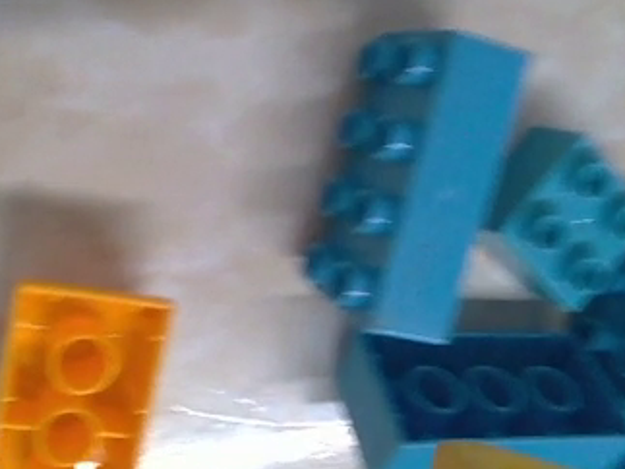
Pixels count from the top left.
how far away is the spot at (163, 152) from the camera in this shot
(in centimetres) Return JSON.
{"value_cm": 16.7}
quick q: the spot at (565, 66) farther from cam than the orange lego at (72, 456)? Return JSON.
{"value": true}
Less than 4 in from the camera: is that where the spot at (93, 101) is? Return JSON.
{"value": false}
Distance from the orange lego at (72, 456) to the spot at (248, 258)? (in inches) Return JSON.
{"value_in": 2.3}
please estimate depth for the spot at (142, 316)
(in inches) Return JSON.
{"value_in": 6.1}
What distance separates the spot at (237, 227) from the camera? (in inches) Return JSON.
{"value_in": 7.0}
